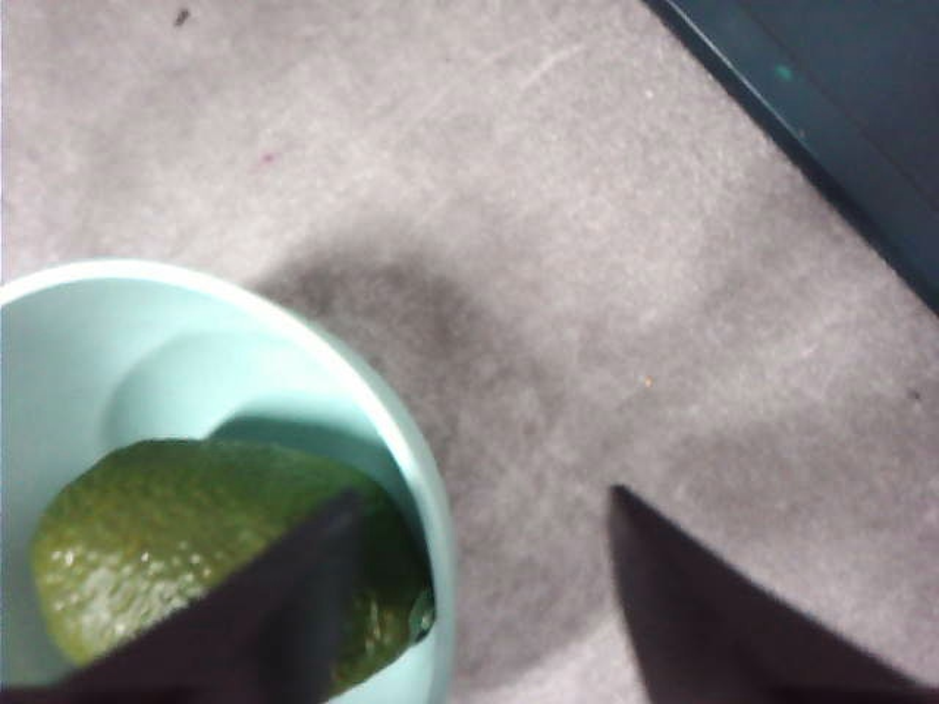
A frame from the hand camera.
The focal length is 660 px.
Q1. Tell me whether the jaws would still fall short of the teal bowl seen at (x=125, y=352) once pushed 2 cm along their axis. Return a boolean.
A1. true

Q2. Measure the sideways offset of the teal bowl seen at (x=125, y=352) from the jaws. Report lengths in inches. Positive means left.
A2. 3.2

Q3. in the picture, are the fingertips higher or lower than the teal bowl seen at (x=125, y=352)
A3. lower

